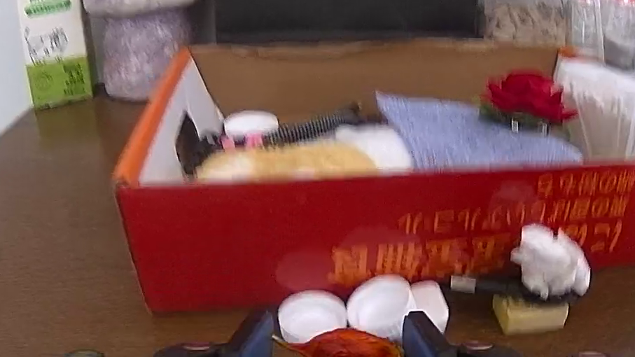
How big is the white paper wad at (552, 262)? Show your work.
Physical size ≈ 3.1 cm
Edges: (537, 298), (566, 234)
Apparent size = √((566 - 537)² + (298 - 234)²) = 70 px
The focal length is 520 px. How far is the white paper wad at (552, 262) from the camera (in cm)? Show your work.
Distance from the camera = focal length · physical size / apparent size = 520 · 3.1 / 70 = 23.0 cm
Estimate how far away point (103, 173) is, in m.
0.36
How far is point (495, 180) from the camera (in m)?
0.22
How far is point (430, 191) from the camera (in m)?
0.21
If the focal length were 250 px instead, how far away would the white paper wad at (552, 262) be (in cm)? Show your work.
Distance from the camera = focal length · physical size / apparent size = 250 · 3.1 / 70 = 11.1 cm
